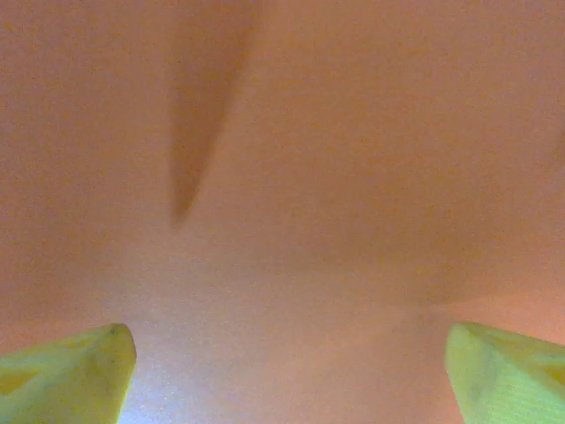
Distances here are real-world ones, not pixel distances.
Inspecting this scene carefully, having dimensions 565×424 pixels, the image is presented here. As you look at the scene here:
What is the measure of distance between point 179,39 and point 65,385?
0.247 feet

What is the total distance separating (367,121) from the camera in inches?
3.31

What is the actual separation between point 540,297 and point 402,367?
48 mm

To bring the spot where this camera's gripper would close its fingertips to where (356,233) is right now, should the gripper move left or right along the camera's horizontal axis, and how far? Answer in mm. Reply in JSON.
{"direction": "right", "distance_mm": 19}

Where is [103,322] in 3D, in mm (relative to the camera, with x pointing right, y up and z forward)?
(-54, -34, 104)

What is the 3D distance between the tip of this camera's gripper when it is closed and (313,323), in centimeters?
1.5

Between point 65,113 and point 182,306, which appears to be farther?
point 182,306

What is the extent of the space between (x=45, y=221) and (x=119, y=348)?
39 mm

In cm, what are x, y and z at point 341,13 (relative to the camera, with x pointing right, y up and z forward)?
(1.3, 4.3, 7.5)

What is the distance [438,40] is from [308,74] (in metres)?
0.03

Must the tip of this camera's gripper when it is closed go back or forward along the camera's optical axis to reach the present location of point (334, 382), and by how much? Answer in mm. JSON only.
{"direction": "forward", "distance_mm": 23}

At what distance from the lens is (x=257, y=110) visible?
3.24 inches

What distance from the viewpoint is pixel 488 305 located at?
10.6cm

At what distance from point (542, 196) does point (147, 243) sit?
0.11m

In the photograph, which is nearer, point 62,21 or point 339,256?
point 62,21

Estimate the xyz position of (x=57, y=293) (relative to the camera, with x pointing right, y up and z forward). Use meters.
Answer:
(-0.066, -0.024, 0.100)

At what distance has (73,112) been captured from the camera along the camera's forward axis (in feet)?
0.27

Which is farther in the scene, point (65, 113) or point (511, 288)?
point (511, 288)

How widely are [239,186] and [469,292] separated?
0.08 m

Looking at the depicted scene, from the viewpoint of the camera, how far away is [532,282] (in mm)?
103

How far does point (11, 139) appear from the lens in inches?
3.27

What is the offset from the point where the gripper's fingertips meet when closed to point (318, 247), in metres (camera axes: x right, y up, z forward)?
(0.008, 0.025, 0.003)

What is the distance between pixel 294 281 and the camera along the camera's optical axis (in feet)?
0.33

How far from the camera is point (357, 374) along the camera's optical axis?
0.378 ft

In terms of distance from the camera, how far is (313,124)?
0.08 m
